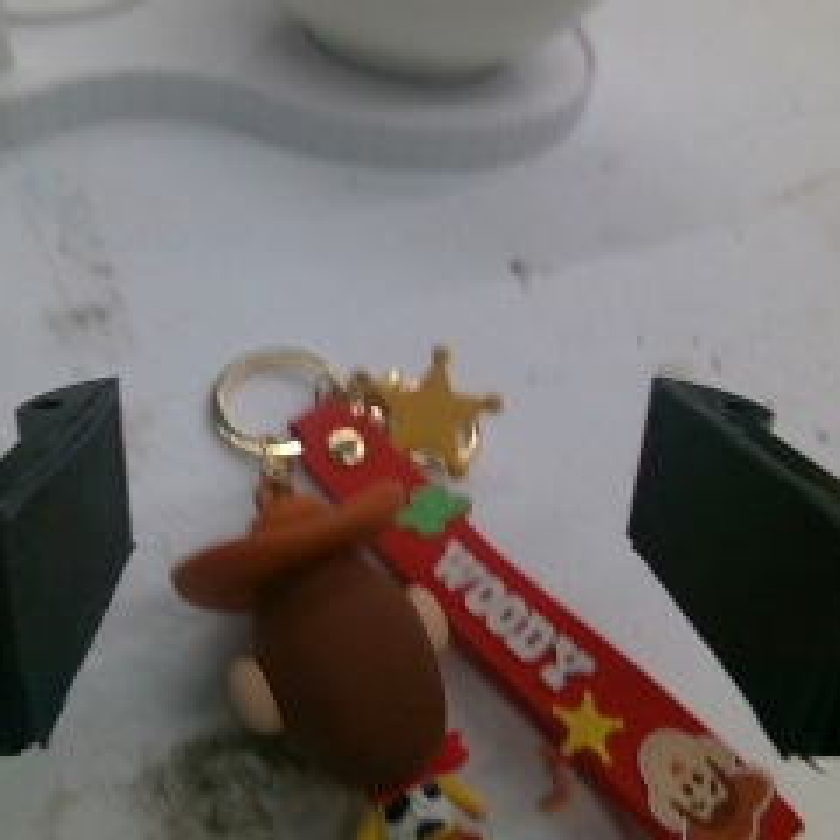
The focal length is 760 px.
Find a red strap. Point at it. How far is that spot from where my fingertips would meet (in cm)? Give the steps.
Where the fingertips would meet: at (380, 470), depth ≈ 11.4 cm
Red strap: at (610, 719), depth ≈ 12.1 cm
Forward = object depth − fingertip depth = 12.1 − 11.4 = 0.7 cm
Right of the fingertips ≈ 3.8 cm
Down from the fingertips ≈ 4.0 cm
Straight-line distance = √(forward² + right² + down²) = √(0.7² + 3.8² + 4.0²) = 5.6 cm
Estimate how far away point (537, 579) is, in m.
0.153
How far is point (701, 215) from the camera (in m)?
0.250
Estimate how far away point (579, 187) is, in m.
0.251
